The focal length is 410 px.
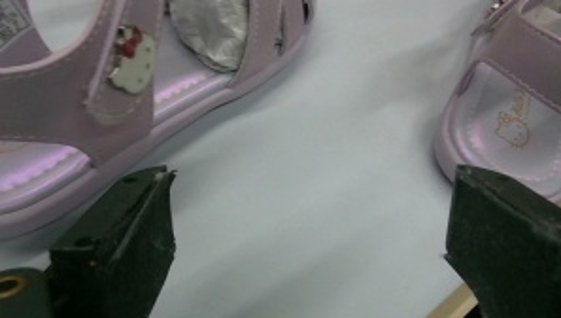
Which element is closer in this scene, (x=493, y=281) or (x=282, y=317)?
(x=493, y=281)

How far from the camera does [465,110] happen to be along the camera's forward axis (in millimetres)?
166

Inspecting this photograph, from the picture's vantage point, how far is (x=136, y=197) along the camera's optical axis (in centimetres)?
7.8

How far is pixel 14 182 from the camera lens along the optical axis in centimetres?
11.7

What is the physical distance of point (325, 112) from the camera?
17.7cm

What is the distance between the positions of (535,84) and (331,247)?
0.091m

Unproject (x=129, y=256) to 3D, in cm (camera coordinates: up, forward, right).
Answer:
(-1.7, 7.1, -2.6)

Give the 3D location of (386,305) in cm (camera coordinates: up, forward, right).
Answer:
(-4.8, 13.3, 3.4)

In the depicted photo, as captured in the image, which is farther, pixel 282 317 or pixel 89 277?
pixel 282 317

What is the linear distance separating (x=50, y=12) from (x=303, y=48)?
0.116 meters

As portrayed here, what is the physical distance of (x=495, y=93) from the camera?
17.4 cm

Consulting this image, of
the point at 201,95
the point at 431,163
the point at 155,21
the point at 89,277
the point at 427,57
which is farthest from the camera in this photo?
the point at 427,57

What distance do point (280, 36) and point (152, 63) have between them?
0.069 meters

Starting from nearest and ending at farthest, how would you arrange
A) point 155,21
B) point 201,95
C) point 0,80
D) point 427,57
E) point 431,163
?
point 0,80
point 155,21
point 201,95
point 431,163
point 427,57

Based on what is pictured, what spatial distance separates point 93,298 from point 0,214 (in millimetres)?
70

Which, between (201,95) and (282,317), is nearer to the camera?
(282,317)

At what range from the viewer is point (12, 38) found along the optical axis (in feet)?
0.452

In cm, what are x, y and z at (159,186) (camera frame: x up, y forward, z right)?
(-0.6, 8.5, -2.5)

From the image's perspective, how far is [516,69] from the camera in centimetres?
14.4

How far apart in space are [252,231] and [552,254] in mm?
93

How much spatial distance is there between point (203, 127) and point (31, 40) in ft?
0.219

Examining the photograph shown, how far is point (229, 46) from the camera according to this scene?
0.502 feet

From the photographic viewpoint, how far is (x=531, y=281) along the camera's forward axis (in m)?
0.067
